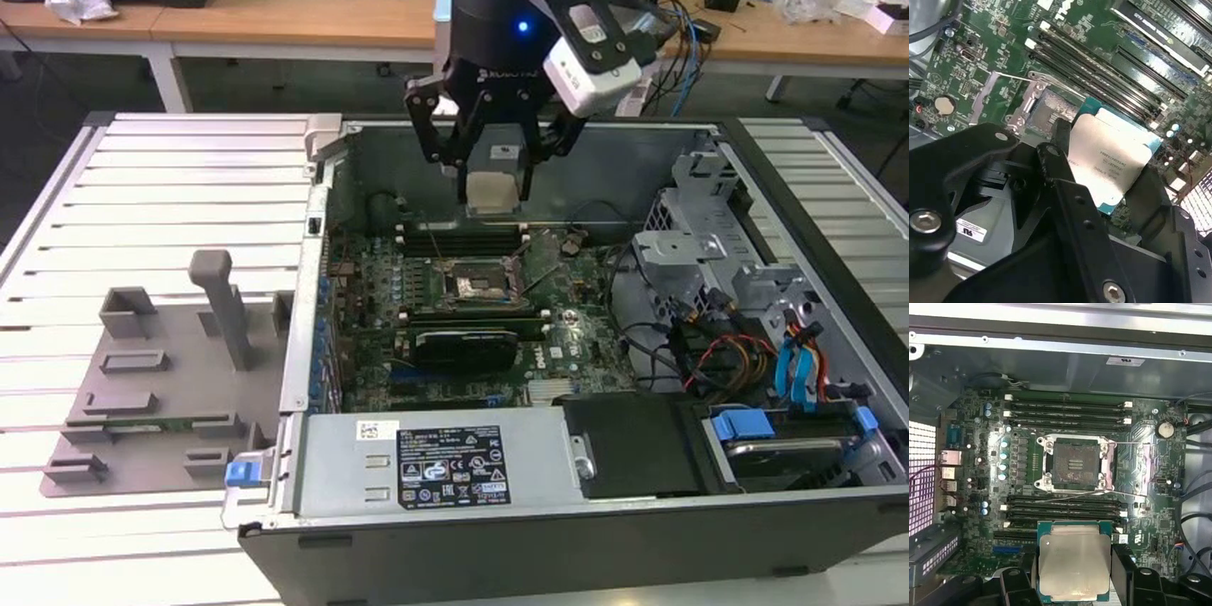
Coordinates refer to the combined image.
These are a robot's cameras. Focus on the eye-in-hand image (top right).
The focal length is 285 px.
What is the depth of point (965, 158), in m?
0.086
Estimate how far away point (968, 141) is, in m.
0.094
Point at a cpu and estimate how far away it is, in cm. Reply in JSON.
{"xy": [1111, 161], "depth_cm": 14.4}
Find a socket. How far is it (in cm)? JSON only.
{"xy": [1048, 108], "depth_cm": 31.0}
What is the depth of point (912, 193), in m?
0.066
